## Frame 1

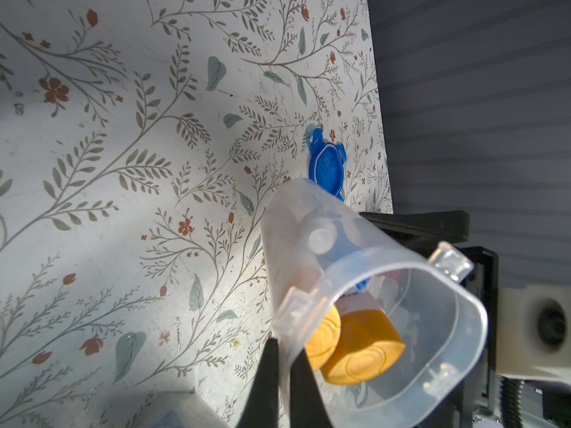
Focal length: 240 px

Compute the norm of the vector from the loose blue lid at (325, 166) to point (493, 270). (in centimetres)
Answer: 23.6 centimetres
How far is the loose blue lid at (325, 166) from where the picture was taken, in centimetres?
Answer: 35.9 centimetres
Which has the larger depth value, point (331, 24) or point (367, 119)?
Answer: Point (367, 119)
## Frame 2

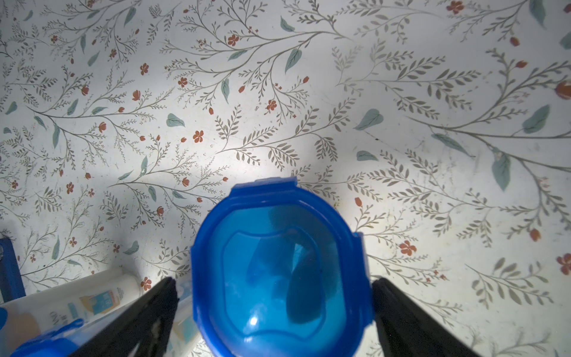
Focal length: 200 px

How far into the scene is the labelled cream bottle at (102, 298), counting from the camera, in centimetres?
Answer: 22.8 centimetres
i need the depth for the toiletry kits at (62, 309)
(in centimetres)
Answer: 19.5 centimetres
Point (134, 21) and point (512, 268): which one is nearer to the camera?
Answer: Point (512, 268)
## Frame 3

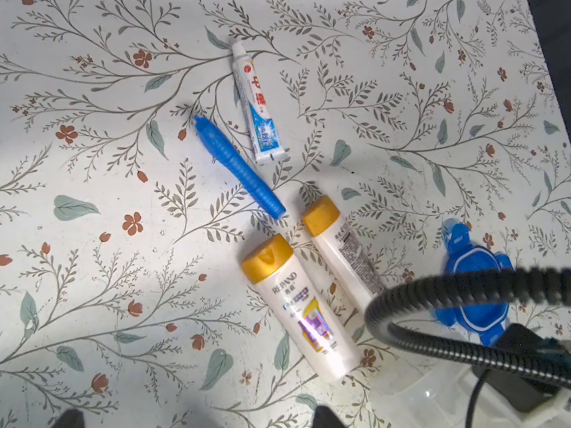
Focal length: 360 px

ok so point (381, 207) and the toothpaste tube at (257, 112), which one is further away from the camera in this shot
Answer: Point (381, 207)
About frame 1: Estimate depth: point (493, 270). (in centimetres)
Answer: 16.0 centimetres
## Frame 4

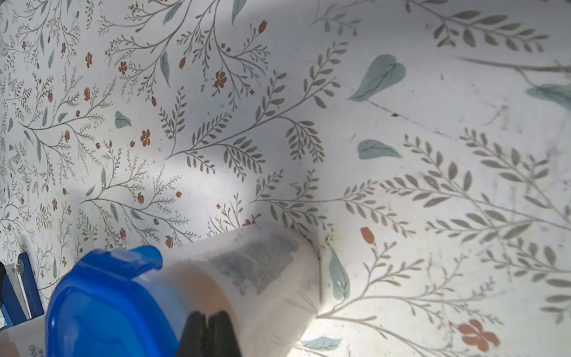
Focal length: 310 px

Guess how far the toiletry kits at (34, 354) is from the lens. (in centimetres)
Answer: 26.5 centimetres
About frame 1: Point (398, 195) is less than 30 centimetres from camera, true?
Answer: No
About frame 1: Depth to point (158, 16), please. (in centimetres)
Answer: 17.6 centimetres
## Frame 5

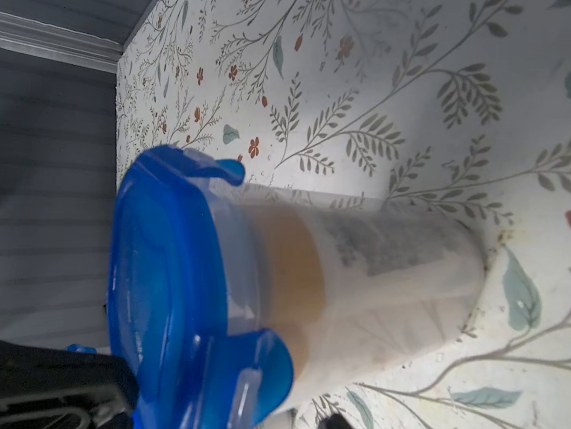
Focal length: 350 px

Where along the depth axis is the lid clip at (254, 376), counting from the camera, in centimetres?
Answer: 8.3 centimetres
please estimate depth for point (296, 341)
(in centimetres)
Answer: 9.7 centimetres
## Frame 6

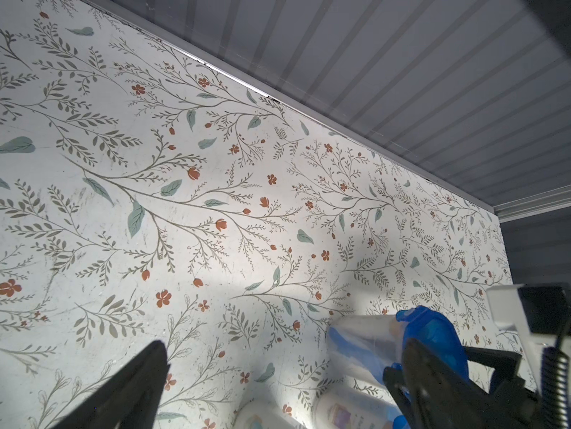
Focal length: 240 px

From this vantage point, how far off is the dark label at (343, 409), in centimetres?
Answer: 27.5 centimetres
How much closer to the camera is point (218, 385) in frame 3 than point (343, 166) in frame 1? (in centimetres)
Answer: 11.0 centimetres
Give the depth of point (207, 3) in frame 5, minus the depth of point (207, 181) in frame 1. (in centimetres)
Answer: 17.8 centimetres
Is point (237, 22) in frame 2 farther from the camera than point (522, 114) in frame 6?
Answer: No
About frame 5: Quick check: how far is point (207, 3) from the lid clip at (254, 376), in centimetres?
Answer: 41.0 centimetres
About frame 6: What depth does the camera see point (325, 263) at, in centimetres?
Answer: 38.0 centimetres
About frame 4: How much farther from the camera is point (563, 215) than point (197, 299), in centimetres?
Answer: 6.2 centimetres
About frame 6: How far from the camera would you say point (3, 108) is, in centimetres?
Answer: 24.3 centimetres
